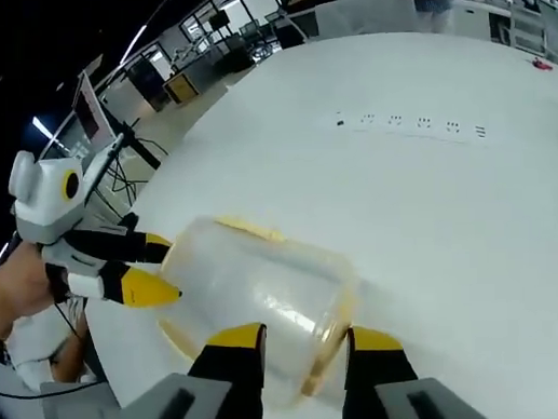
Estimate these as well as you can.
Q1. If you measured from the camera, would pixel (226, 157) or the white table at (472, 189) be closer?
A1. the white table at (472, 189)

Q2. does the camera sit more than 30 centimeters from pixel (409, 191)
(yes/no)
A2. no

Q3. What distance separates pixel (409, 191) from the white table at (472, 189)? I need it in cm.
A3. approx. 7.4 centimeters

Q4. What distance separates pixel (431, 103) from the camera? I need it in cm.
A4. approx. 27.3 centimeters

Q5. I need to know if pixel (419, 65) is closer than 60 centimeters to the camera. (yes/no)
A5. yes

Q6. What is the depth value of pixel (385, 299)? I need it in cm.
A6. approx. 16.7 centimeters

